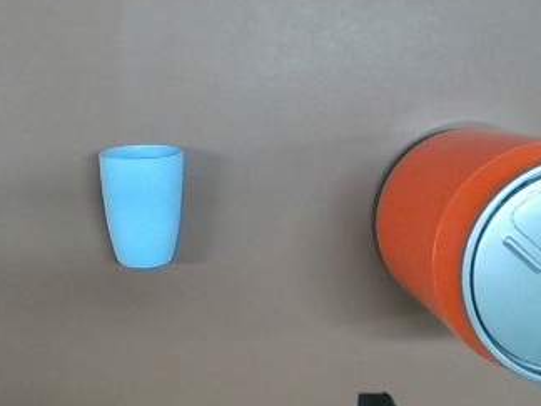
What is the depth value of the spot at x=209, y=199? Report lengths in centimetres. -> The spot at x=209, y=199 sits about 64.5 centimetres away.
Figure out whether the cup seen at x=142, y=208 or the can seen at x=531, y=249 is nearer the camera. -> The can.
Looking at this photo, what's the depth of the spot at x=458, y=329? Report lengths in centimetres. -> 50.7 centimetres from the camera.
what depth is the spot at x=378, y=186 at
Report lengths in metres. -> The spot at x=378, y=186 sits about 0.659 metres away.
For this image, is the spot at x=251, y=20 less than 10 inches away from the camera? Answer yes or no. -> No
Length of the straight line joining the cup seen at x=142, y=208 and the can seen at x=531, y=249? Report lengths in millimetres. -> ~312 millimetres
